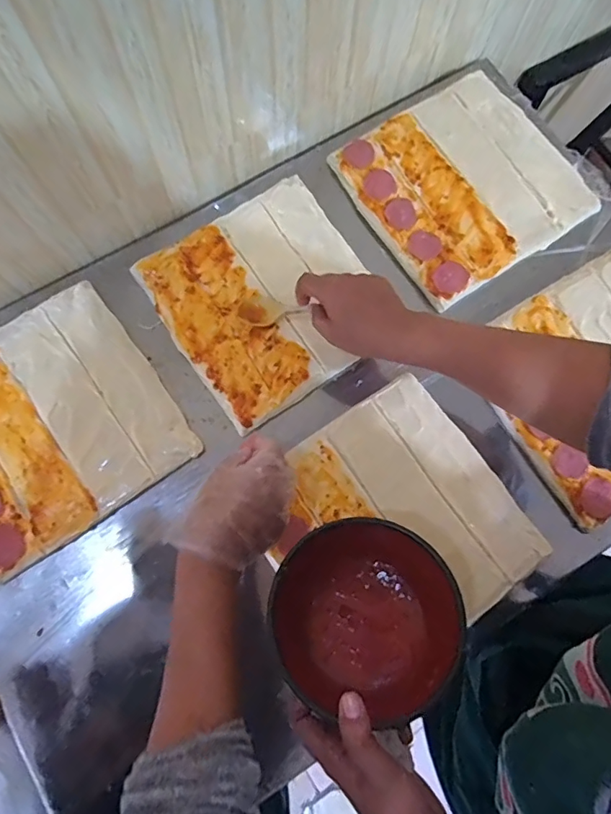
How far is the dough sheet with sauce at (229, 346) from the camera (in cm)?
58.1
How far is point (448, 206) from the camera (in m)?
0.61
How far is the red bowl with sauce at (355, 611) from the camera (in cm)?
39.5
